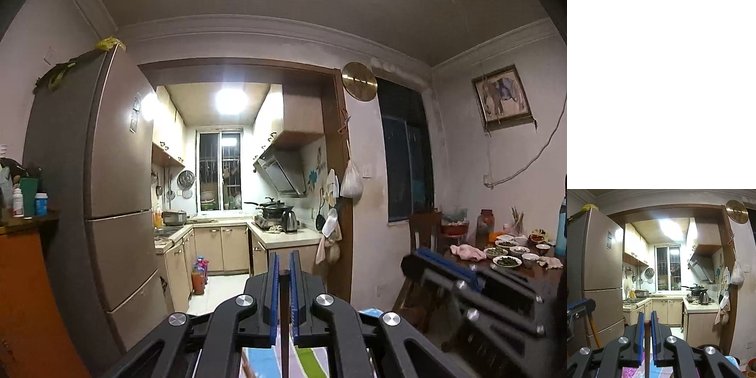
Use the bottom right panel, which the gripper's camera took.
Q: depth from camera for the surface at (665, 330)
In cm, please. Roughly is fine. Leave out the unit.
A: 10
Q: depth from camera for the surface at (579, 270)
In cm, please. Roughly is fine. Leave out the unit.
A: 79
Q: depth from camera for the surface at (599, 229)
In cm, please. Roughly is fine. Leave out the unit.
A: 90
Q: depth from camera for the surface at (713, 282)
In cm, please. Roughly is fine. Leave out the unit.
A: 216
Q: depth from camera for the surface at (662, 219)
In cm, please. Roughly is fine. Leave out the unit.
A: 217
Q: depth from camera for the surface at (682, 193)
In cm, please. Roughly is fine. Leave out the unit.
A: 133
